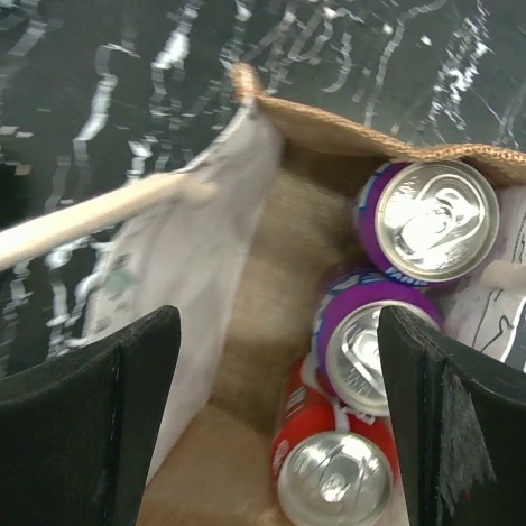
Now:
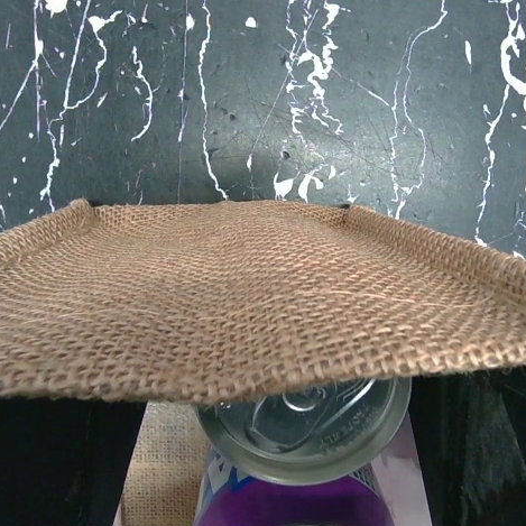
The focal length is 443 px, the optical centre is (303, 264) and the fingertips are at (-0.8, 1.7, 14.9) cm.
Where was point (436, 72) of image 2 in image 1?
out of view
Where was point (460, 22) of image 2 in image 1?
out of view
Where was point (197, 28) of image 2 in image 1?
[390, 33]
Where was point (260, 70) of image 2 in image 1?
[422, 72]
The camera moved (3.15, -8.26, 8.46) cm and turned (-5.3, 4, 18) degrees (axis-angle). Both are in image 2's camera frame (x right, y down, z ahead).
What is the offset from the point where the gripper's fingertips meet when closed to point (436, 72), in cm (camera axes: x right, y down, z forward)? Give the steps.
Same point in image 1: out of view, so can't triangulate
Depth by eye ≈ 20.7 cm
Right of the camera ≈ 6.3 cm
Down from the camera ≈ -9.1 cm
From the fingertips = (right, down, depth) - fingertips = (6.3, -9.1, 20.7) - (-0.8, 1.7, 14.9) = (7.1, -10.8, 5.8) cm
Between the fingers? no
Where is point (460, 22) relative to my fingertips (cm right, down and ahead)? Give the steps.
Same point in image 1: out of view, so can't triangulate
Depth by eye ≈ 20.4 cm
Right of the camera ≈ 7.3 cm
Down from the camera ≈ -11.3 cm
From the fingertips = (right, down, depth) - fingertips = (7.3, -11.3, 20.4) - (-0.8, 1.7, 14.9) = (8.1, -13.0, 5.5) cm
Between the fingers? no
